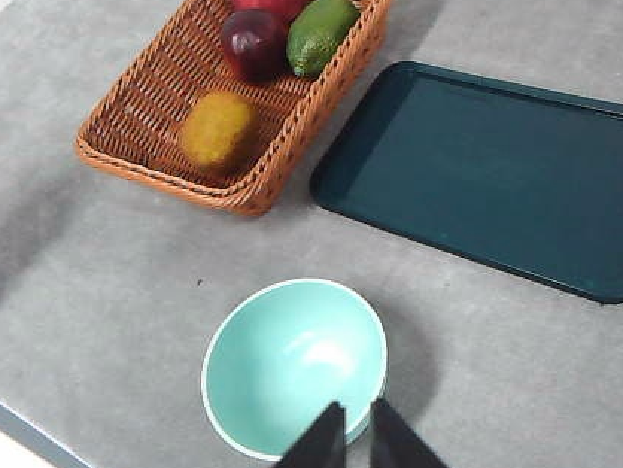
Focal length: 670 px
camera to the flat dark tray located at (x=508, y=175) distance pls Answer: Around 50.6 centimeters
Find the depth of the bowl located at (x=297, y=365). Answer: Around 46.7 centimeters
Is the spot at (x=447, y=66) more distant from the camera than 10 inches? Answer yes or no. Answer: Yes
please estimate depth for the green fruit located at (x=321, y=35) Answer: Around 57.2 centimeters
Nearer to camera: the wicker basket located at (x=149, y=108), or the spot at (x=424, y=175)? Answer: The spot at (x=424, y=175)
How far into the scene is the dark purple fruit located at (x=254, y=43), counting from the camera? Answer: Around 58.7 centimeters
